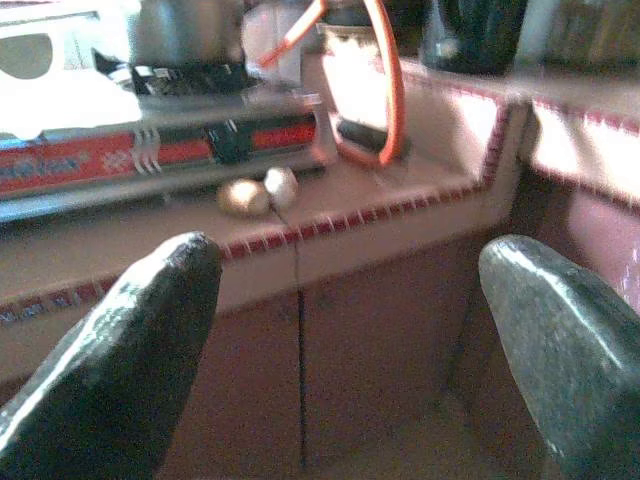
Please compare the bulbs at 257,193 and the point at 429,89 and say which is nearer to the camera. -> bulbs at 257,193
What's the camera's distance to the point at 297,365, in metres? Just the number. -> 0.581
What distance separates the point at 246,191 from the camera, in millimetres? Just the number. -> 416
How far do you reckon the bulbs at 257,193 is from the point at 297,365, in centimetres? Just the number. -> 28.4
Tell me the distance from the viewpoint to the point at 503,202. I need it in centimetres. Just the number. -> 53.5
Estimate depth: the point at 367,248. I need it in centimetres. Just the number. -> 45.3
